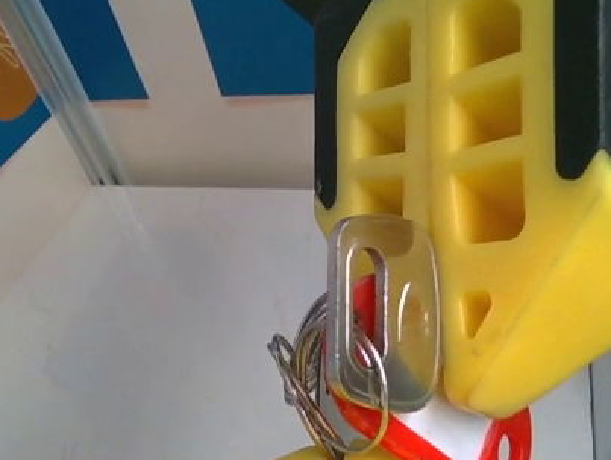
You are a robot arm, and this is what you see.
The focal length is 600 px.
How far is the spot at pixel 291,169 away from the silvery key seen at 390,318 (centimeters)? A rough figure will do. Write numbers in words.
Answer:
Seventy-eight centimetres
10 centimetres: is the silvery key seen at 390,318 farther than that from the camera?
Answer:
No
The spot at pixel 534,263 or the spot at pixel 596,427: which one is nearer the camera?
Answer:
The spot at pixel 534,263
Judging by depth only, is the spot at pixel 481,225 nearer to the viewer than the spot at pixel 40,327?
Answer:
Yes
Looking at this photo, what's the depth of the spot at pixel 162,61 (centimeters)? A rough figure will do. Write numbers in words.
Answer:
Seventy-nine centimetres
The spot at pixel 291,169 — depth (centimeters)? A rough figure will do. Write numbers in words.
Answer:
Eighty-five centimetres
